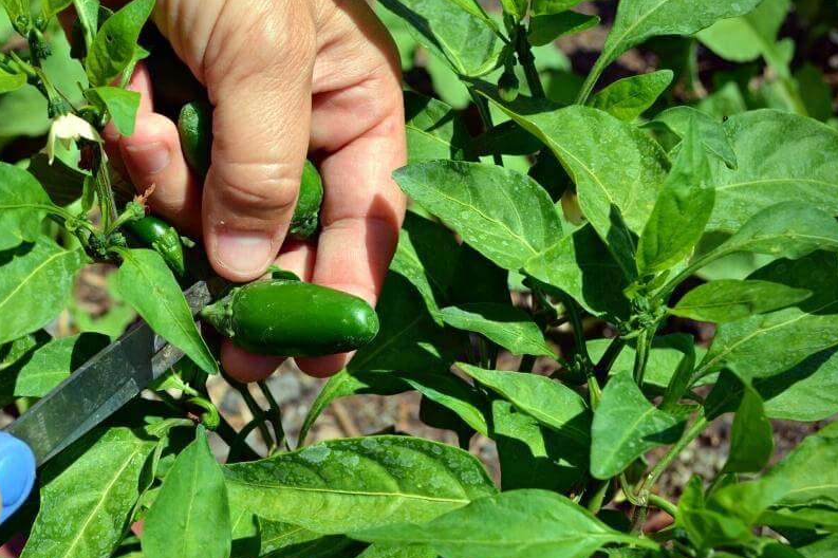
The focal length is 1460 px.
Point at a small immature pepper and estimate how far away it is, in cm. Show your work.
Location: (293, 318)
Edges: (202, 312), (376, 324)
Apparent size = √((376 − 202)² + (324 − 312)²) = 174 px
Actual size ≈ 4.0 cm
Depth = focal length × actual size ÷ apparent size = 1460 × 4.0 ÷ 174 = 33.6 cm
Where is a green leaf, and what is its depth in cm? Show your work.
Location: (511, 533)
Edges: (351, 533), (651, 543)
Apparent size = √((651 − 351)² + (543 − 533)²) = 300 px
Actual size ≈ 5.8 cm
Depth = focal length × actual size ÷ apparent size = 1460 × 5.8 ÷ 300 = 28.2 cm
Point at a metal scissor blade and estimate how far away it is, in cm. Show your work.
Location: (100, 386)
Edges: (30, 444), (209, 297)
Apparent size = √((209 − 30)² + (444 − 297)²) = 232 px
Actual size ≈ 5.2 cm
Depth = focal length × actual size ÷ apparent size = 1460 × 5.2 ÷ 232 = 32.7 cm
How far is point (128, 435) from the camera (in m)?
0.347
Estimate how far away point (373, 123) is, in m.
0.399
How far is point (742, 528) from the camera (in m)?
0.276
